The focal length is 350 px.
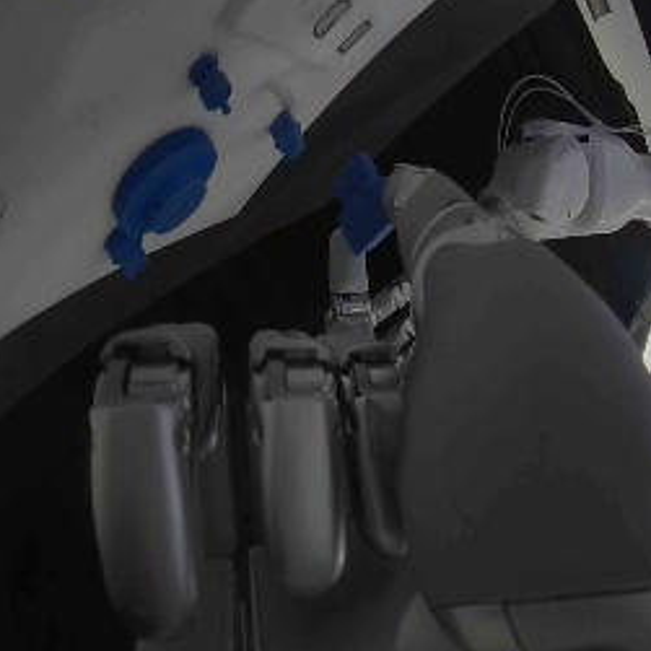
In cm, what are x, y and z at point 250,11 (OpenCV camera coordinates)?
(-3.5, -9.4, 11.5)

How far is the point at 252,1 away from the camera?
112 mm

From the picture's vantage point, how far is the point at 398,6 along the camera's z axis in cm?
18.7

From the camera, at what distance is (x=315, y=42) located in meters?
0.166

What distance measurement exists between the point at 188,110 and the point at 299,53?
0.202 ft

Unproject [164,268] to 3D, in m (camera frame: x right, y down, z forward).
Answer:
(-0.151, -0.040, 0.315)

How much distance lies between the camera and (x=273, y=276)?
0.746 m

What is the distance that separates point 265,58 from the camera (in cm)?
16.3

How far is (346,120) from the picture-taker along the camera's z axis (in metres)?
0.357

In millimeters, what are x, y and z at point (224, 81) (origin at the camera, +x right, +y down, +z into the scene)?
(-47, -81, 136)

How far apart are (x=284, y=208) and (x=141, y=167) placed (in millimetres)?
351

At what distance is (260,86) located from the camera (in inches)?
7.26

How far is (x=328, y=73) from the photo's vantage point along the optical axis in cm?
22.7

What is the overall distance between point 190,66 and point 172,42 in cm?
1.9

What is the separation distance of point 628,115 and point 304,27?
1.796 m

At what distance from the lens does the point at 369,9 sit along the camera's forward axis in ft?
0.553

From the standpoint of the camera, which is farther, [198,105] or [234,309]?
[234,309]

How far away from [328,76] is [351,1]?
83mm

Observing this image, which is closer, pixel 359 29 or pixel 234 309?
pixel 359 29

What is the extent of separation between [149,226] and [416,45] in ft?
0.877
